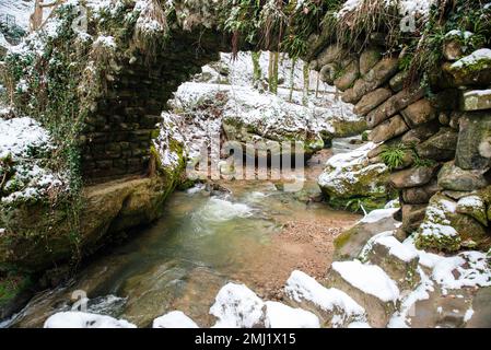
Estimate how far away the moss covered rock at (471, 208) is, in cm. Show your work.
Edges: (456, 204), (488, 220)
Actual size: about 28.2 cm
Size in pixels = sqrt((488 - 456)^2 + (220 - 204)^2) = 36 px
Focal length: about 310 px
Depth = focal length * actual size / size in pixels = 310 * 28.2 / 36 = 242.8 cm
